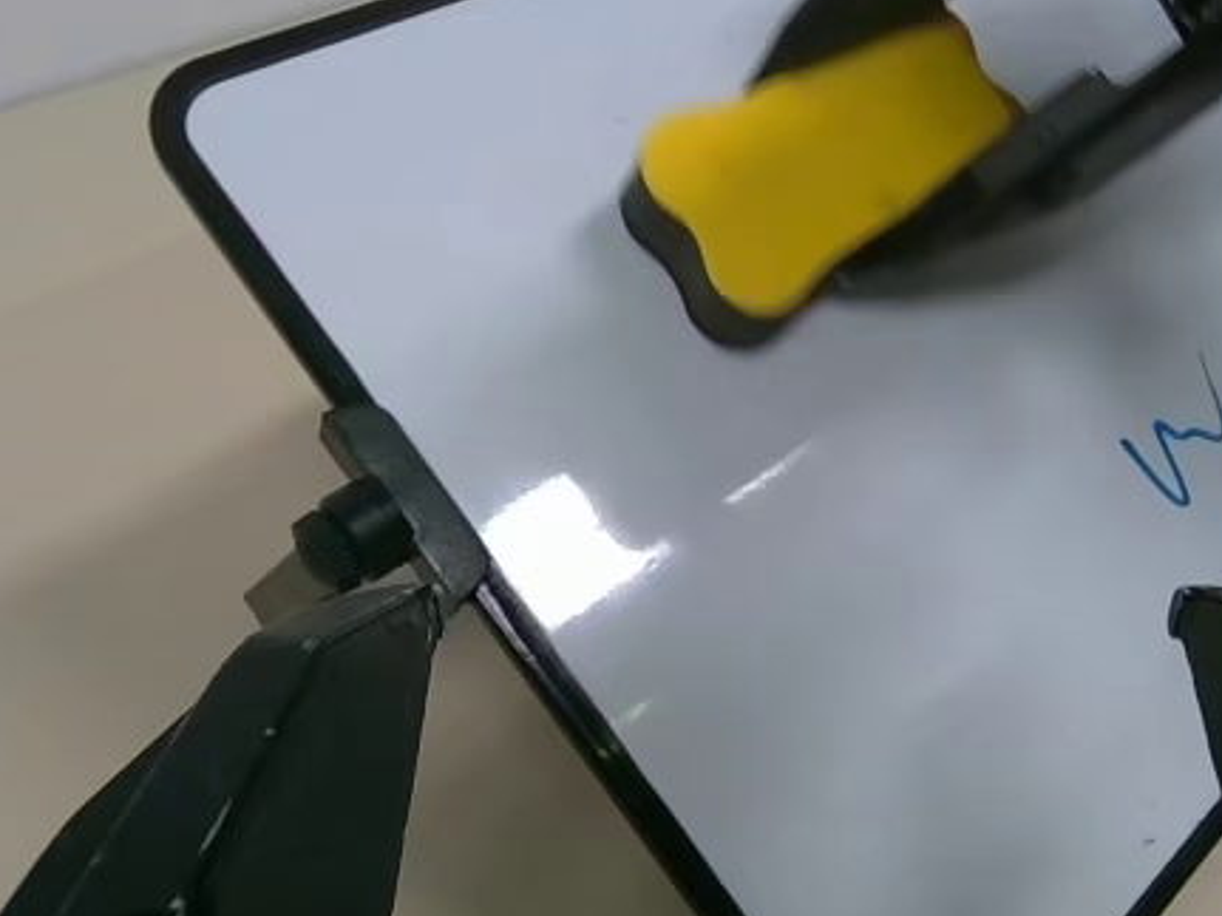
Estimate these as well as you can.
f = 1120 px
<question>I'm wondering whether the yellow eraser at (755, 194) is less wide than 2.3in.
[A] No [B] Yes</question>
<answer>[B]</answer>
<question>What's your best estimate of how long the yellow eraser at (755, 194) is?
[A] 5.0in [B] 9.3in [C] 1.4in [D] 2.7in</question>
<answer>[D]</answer>
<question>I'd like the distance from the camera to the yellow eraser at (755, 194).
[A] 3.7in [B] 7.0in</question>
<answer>[B]</answer>
